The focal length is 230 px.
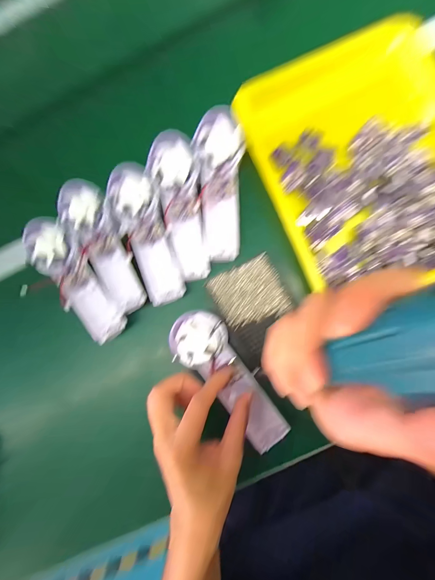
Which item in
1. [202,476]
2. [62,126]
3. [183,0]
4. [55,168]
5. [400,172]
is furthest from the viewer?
[183,0]

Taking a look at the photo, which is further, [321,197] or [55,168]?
[55,168]

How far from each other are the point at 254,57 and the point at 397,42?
727mm

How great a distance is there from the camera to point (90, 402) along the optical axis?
40.8cm

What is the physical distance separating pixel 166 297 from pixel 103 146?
0.485 metres

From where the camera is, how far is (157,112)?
2.241 ft

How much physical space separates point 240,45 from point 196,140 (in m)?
0.810

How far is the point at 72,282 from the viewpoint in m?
0.305

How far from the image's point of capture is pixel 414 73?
12.02 inches

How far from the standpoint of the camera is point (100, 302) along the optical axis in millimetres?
308

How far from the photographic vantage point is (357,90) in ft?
1.048

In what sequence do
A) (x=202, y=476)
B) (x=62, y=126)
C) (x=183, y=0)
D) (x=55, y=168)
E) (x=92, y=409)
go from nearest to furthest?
(x=202, y=476), (x=92, y=409), (x=62, y=126), (x=55, y=168), (x=183, y=0)

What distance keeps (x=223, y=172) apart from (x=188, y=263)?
0.427 feet

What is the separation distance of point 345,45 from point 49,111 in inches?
20.10

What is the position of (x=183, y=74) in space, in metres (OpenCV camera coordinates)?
(-0.107, -0.675, 0.730)

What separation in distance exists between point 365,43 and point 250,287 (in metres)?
0.356

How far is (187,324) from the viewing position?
0.956ft

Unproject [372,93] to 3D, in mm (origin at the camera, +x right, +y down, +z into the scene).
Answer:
(211, -268, 318)

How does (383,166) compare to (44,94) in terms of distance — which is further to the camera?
(44,94)

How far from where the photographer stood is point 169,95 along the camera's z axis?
710 millimetres

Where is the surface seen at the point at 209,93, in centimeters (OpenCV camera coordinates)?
(-2.7, -67.9, 80.6)

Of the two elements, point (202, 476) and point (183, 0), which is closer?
point (202, 476)

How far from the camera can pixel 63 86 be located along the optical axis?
0.459 meters
